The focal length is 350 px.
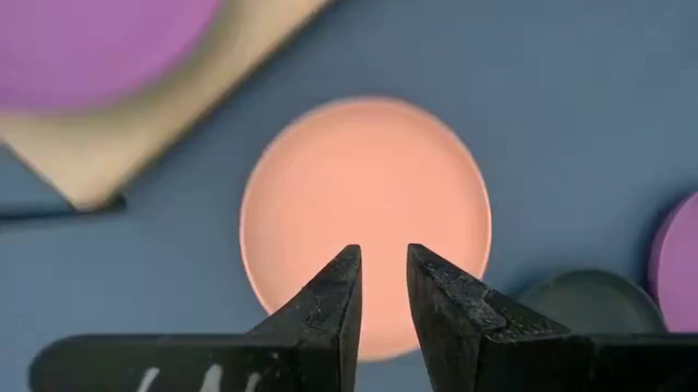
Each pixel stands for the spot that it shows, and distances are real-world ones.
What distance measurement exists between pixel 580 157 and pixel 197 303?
36.5 centimetres

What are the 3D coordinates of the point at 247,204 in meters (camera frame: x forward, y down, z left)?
(0.244, 0.004, 0.073)

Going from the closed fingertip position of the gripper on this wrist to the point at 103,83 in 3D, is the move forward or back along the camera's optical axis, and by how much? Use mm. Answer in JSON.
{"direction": "forward", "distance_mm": 70}

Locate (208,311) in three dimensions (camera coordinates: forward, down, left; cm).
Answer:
(26.1, 8.4, 10.6)

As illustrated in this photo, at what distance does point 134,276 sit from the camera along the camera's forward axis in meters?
0.250

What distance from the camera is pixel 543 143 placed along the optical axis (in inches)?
12.97

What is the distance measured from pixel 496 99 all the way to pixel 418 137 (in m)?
0.092

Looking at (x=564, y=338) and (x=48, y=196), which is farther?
(x=48, y=196)

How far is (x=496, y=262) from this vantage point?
1.028 feet

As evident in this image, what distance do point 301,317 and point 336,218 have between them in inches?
8.44

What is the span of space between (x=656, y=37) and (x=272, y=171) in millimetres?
420

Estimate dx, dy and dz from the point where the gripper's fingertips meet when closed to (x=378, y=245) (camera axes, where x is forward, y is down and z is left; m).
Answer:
(0.174, 0.018, -0.012)

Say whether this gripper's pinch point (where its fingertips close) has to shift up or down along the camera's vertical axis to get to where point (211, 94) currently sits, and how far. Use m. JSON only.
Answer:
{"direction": "up", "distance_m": 0.086}

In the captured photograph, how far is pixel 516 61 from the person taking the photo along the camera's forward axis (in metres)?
0.324

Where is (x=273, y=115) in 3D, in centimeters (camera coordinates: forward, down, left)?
(27.3, -6.4, 6.1)

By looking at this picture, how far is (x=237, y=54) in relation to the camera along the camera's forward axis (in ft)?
0.750

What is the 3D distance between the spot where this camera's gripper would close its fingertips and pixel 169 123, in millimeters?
177

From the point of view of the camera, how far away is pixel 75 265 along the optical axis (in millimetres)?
242

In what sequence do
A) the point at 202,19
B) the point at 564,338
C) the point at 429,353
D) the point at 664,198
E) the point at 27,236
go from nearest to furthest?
the point at 564,338 → the point at 429,353 → the point at 202,19 → the point at 27,236 → the point at 664,198

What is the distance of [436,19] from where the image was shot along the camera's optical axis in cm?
30.6

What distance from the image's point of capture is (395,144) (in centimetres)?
28.5

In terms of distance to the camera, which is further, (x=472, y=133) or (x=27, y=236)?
(x=472, y=133)

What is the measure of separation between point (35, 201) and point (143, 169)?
0.070 m

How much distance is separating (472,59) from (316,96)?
0.478 feet

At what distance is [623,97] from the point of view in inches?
13.98

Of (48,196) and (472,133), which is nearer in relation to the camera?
(48,196)

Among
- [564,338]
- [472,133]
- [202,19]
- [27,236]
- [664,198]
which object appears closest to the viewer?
[564,338]
